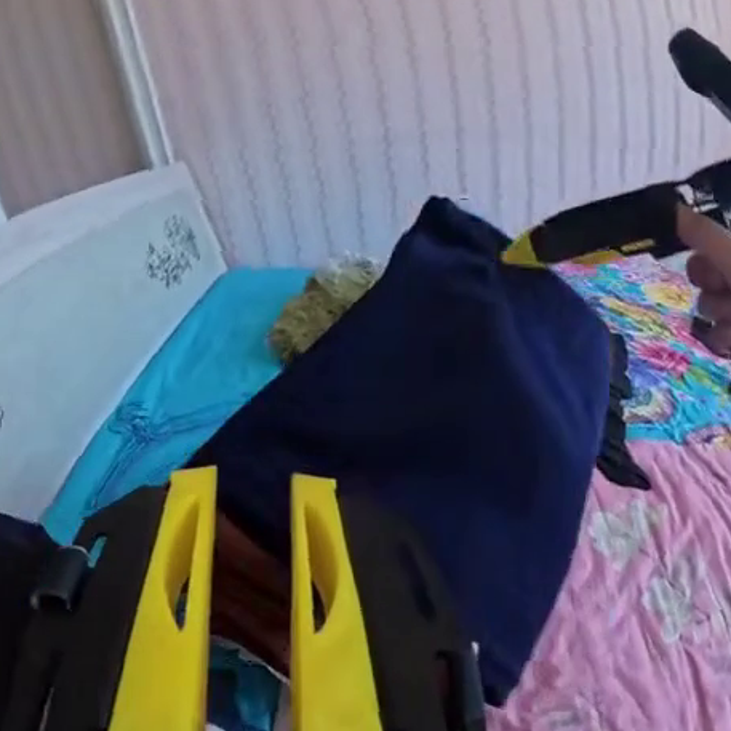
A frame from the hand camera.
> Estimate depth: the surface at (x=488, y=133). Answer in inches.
64.4 in
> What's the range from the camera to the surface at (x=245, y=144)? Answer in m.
1.612 m
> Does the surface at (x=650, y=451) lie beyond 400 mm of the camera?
yes
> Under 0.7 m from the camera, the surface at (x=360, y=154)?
no
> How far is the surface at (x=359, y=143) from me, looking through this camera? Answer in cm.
164.7 cm
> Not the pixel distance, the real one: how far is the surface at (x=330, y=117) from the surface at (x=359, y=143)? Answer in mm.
141 mm
